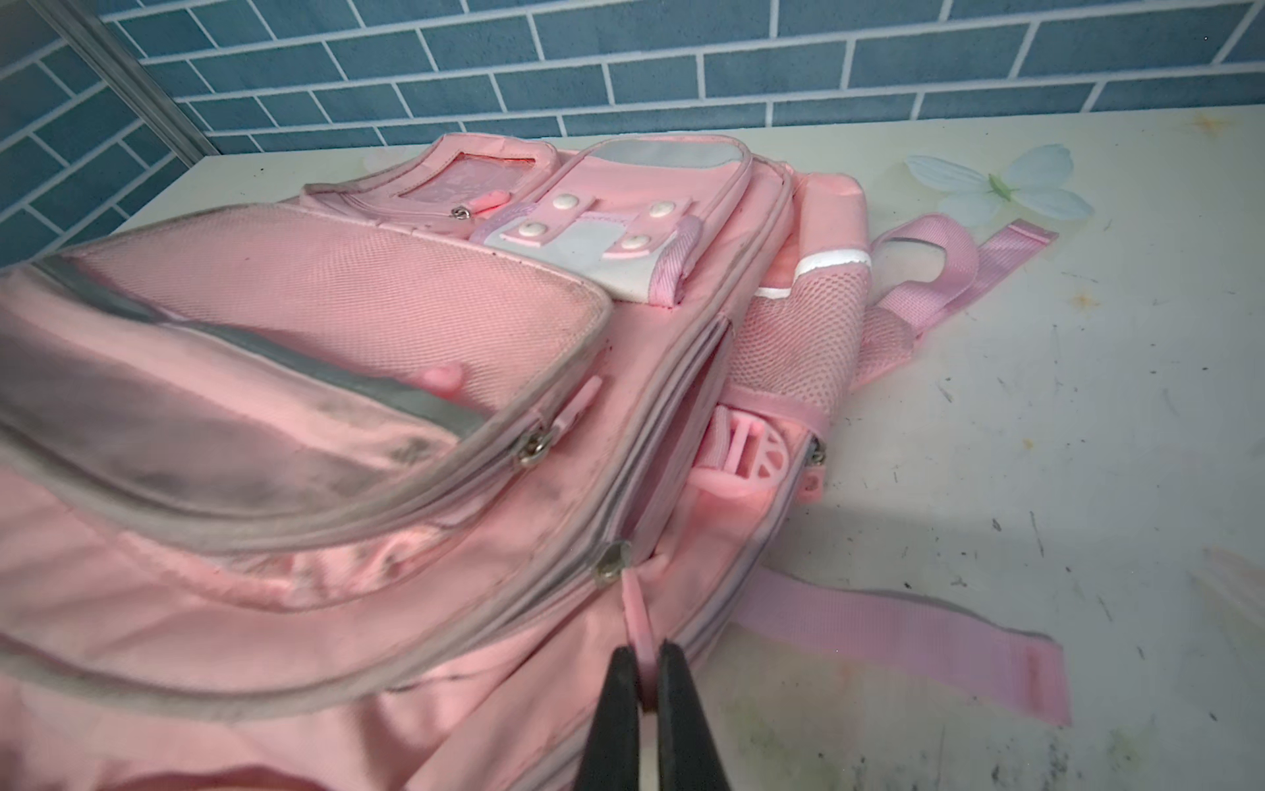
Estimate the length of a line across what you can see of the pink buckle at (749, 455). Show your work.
Actual size ≈ 3.1 cm
Opposite edges: (724, 496), (769, 424)
Apparent size = √((769 − 724)² + (496 − 424)²) = 85 px
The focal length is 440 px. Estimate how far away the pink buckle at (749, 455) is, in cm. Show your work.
Depth = focal length × actual size ÷ apparent size = 440 × 3.1 ÷ 85 = 16.0 cm
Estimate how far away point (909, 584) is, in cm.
19.4
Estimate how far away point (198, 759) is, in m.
0.095
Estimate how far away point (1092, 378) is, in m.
0.230
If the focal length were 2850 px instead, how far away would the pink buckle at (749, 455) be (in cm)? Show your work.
Depth = focal length × actual size ÷ apparent size = 2850 × 3.1 ÷ 85 = 103.9 cm
